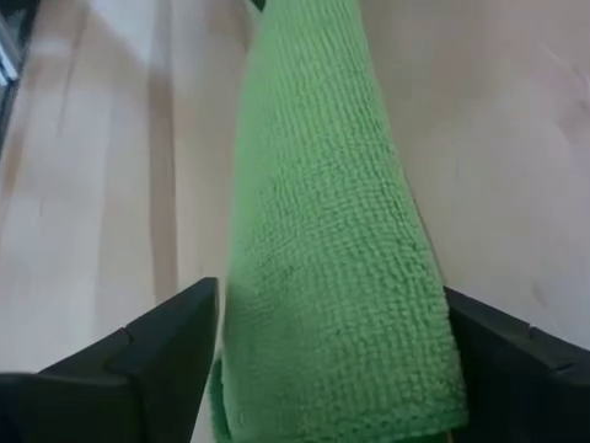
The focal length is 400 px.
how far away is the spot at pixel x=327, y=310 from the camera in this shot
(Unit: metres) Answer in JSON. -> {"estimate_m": 0.089}
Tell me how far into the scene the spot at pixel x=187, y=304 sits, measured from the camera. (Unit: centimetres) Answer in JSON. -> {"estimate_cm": 8.3}
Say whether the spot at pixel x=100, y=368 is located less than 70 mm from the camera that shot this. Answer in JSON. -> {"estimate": true}
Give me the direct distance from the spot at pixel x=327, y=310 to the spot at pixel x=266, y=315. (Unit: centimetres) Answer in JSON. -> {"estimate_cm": 1.7}
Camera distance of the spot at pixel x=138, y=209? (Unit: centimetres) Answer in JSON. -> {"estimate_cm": 15.9}
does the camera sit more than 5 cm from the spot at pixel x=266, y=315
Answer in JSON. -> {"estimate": true}
